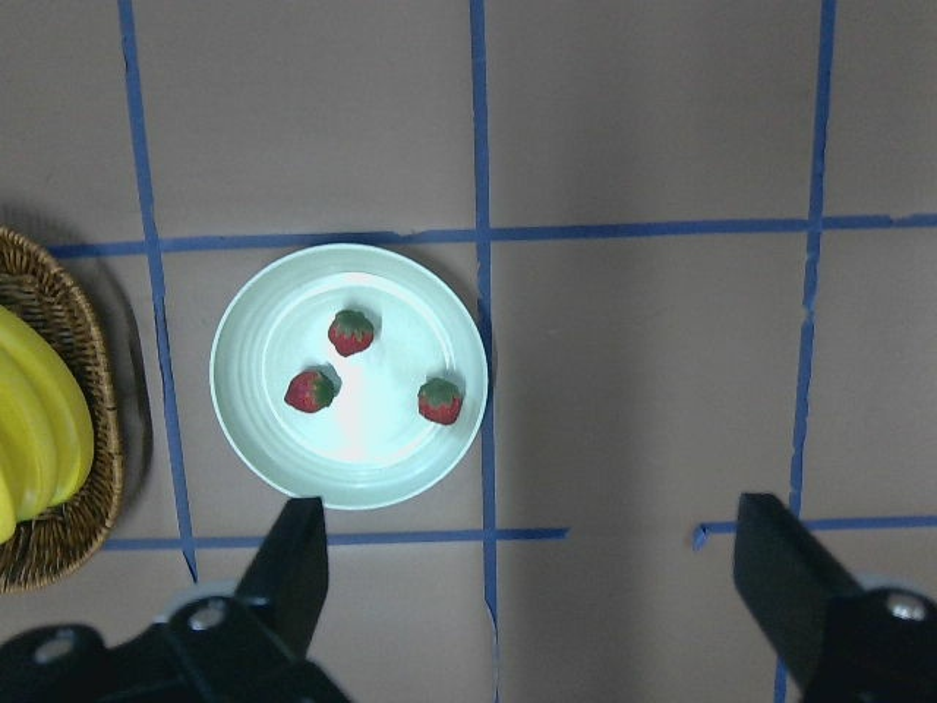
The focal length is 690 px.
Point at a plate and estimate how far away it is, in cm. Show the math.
Position in the image: (265, 425)
Opposite edges: (216, 335), (482, 417)
Span in pixels = sqrt((482 - 216)^2 + (417 - 335)^2) = 278 px
Actual span: about 19.9 cm
Distance from the camera = focal length * actual span / span in pixels = 690 * 19.9 / 278 = 49.4 cm
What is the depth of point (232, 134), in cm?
47.9
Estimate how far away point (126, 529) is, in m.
0.540
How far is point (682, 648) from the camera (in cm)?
56.3
